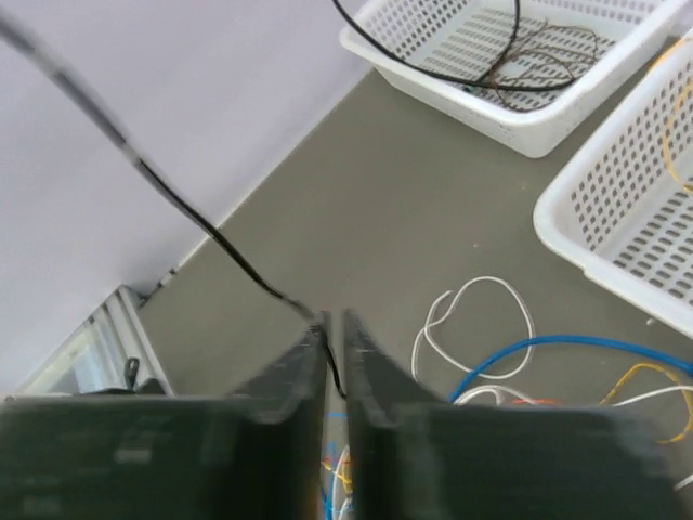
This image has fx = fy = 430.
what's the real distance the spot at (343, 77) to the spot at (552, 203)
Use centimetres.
49.3

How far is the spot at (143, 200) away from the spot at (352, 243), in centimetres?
34.6

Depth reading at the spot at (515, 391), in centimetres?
36.8

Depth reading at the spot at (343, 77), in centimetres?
70.6

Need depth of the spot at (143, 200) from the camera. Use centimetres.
64.5

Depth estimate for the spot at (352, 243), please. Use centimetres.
52.7

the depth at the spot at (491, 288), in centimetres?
42.2

